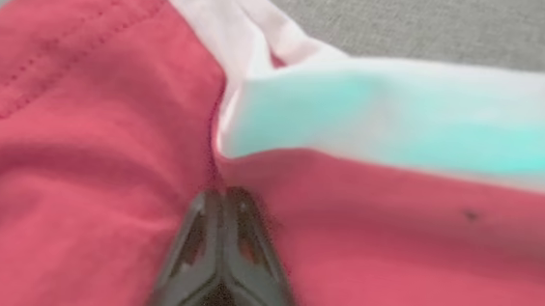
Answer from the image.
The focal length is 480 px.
For this image, determine the depth of the spot at pixel [261, 11]. Reply in plain English.
Answer: The spot at pixel [261, 11] appears at a camera distance of 11.6 centimeters.
Let me check the distance from the spot at pixel [495, 47] to the spot at pixel [388, 46]. Reply in plain English.
Answer: The spot at pixel [495, 47] and the spot at pixel [388, 46] sit about 3.3 centimeters from each other.
How far is the spot at pixel [196, 301] from me, looking through this camera? Reply in plain English.
Answer: The spot at pixel [196, 301] appears at a camera distance of 7.3 centimeters.
How far from the camera would you say the spot at pixel [247, 261] is? Reply in plain English.
Answer: The camera sees the spot at pixel [247, 261] at a depth of 8.0 centimeters.
Not the pixel distance, the real one: how far is the spot at pixel [261, 11] from the spot at pixel [439, 46]? Reply in plain English.
Answer: The Euclidean distance from the spot at pixel [261, 11] to the spot at pixel [439, 46] measures 7.3 centimeters.
